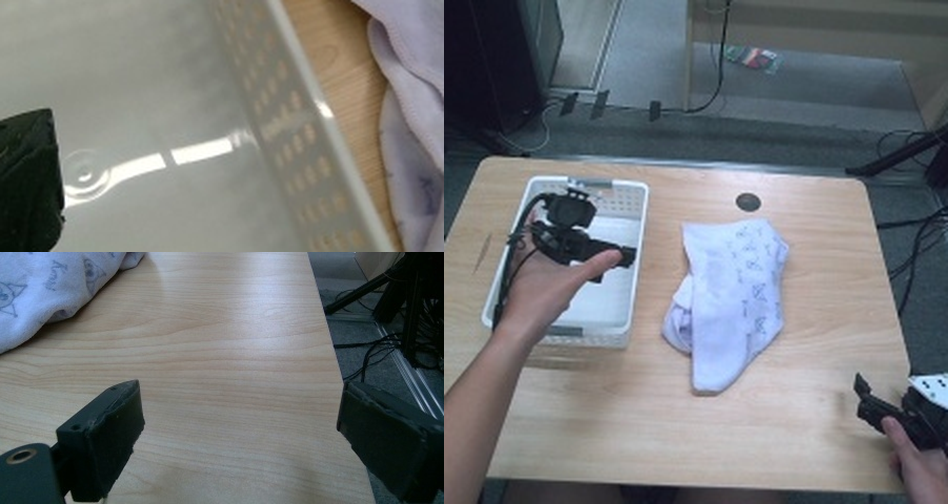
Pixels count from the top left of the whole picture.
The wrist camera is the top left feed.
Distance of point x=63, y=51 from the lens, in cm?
About 25.5 cm.
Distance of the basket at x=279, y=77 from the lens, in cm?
About 19.7 cm.
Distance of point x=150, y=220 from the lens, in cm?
About 23.1 cm.
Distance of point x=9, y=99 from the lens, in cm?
About 24.3 cm.
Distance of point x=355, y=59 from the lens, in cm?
About 27.2 cm.
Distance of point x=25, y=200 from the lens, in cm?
About 7.5 cm.
